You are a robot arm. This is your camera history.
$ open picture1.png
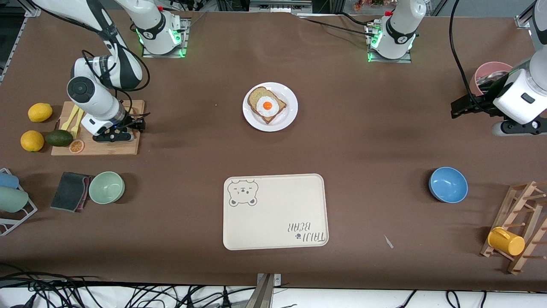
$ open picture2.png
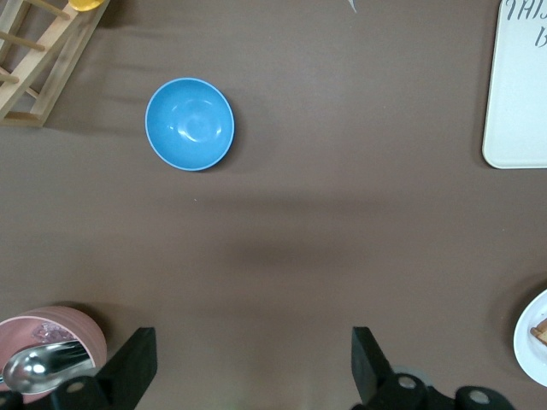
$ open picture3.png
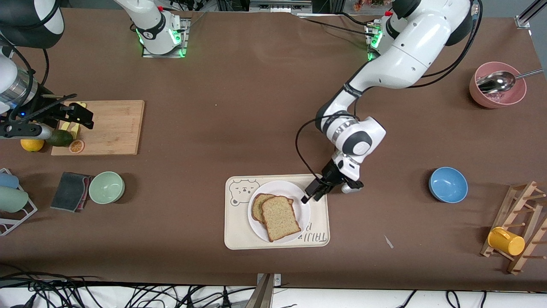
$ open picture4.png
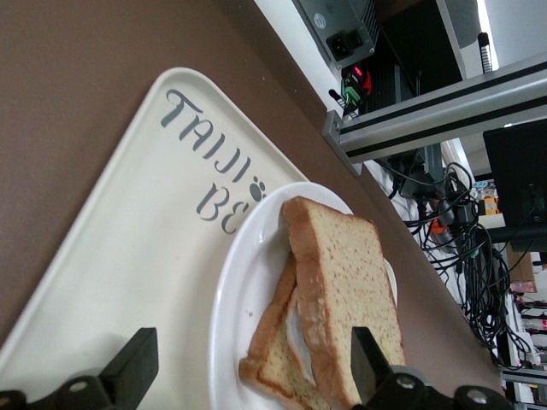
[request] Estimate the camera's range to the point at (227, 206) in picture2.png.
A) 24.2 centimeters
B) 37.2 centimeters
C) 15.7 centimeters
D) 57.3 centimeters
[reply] D
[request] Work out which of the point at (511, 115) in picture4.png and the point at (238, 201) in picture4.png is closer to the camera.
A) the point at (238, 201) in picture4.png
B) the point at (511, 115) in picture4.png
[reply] A
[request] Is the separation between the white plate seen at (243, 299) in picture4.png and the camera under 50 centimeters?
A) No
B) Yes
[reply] B
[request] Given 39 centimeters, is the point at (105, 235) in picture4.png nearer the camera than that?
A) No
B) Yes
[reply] B
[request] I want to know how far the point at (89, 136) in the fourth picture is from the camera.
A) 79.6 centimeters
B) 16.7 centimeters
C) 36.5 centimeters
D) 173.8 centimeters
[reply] B
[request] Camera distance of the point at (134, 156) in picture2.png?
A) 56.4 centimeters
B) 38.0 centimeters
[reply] A
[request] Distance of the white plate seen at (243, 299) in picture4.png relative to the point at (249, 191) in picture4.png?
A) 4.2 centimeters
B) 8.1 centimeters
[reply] B
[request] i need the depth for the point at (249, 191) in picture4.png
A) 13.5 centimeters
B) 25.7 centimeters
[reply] B
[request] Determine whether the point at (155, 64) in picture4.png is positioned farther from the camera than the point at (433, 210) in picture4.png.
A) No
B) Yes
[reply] A
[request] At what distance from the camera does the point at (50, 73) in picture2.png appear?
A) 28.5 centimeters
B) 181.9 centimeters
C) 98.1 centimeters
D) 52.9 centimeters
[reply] D
